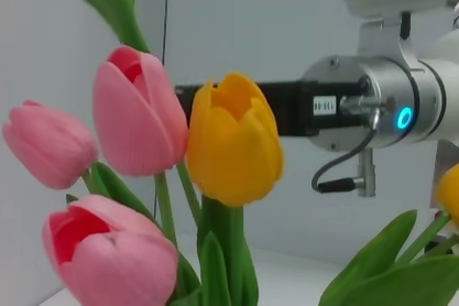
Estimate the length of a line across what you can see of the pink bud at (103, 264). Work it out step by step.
Real span ~ 3.1 cm
Endpoints: (71, 291), (154, 224)
Apparent span = sqrt((154 - 71)**2 + (291 - 224)**2) = 107 px
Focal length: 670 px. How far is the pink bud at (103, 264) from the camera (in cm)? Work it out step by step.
Distance = focal length * real span / apparent span = 670 * 3.1 / 107 = 19.4 cm
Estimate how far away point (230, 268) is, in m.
0.270
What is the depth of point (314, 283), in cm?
90.7
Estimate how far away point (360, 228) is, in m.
0.976
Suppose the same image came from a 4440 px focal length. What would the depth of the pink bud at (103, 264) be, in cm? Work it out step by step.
Distance = focal length * real span / apparent span = 4440 * 3.1 / 107 = 128.6 cm
